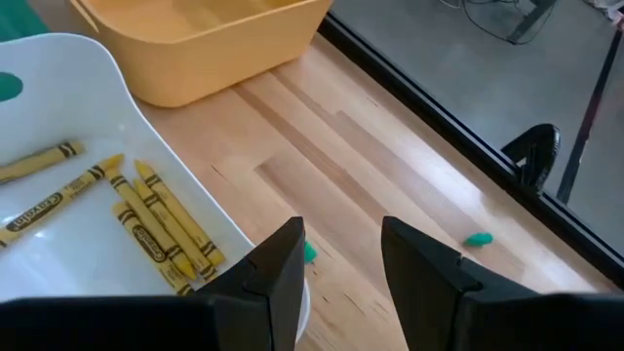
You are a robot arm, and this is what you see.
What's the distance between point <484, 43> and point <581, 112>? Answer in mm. 856
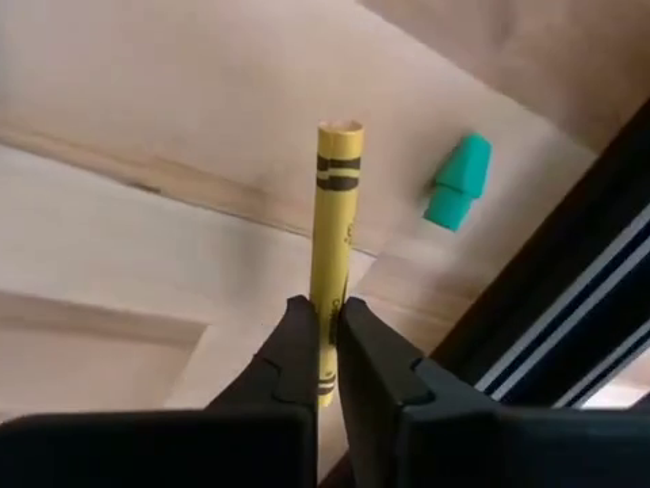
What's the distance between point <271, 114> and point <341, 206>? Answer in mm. 25
